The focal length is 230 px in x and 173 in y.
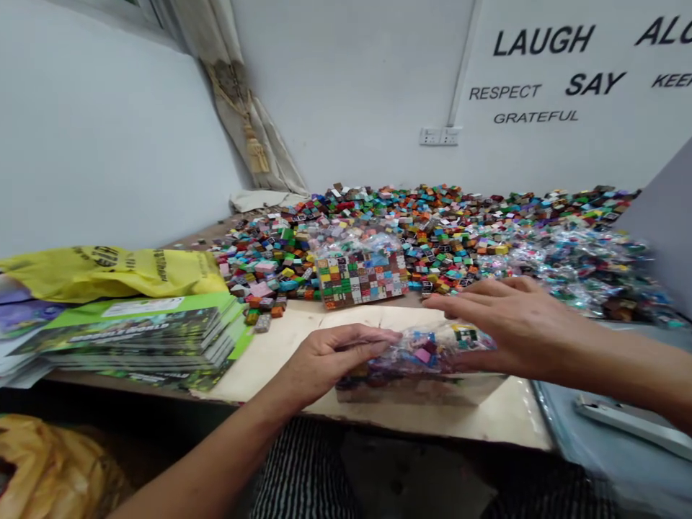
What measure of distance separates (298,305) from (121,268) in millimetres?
336

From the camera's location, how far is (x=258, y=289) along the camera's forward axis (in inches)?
21.45

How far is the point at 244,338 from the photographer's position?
454 millimetres

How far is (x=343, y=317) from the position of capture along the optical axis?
49.2cm

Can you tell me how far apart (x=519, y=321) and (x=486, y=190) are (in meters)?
1.194

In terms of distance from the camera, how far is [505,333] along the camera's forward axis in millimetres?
153

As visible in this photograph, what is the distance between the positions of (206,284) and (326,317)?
0.275 m

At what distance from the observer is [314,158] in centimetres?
120.3

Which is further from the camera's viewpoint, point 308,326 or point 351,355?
point 308,326

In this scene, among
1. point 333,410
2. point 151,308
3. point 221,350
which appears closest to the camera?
point 333,410

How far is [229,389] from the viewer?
1.185 ft

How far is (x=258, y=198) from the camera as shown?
1.236 metres

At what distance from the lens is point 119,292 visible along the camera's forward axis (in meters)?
0.489

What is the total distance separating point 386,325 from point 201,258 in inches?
19.84

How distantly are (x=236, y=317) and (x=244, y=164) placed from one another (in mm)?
1127

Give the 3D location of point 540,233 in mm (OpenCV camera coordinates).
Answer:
(459, -81, 498)

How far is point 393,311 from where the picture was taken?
1.642 ft

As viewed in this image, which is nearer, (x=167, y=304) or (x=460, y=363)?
(x=460, y=363)

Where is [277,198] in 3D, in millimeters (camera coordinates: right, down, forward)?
(-362, -429, 1283)

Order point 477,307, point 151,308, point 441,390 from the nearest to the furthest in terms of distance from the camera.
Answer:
point 477,307 → point 441,390 → point 151,308

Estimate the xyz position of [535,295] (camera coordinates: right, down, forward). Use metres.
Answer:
(0.158, 0.040, 0.175)

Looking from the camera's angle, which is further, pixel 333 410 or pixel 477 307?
pixel 333 410

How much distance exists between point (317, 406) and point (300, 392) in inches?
7.54
